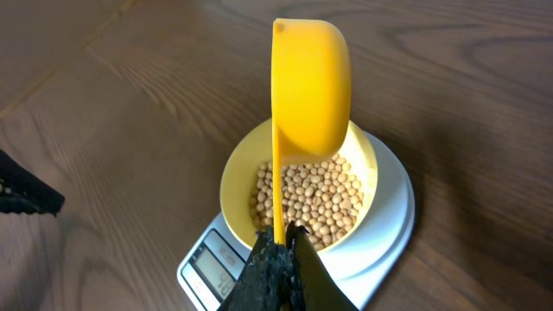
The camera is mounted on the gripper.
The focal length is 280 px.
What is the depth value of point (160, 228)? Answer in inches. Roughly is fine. The distance between the lens and point (160, 228) is 13 in.
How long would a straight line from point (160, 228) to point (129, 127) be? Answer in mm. Taking depth into account, point (160, 228) and point (129, 127) are 211 mm apart.
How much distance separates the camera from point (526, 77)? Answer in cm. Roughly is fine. The distance from the camera to point (526, 77) is 26 cm.
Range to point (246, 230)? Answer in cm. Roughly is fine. From the viewpoint of this photo, point (246, 230) is 21 cm away.
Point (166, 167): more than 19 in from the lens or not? Nope.
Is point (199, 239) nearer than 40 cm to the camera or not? Yep.
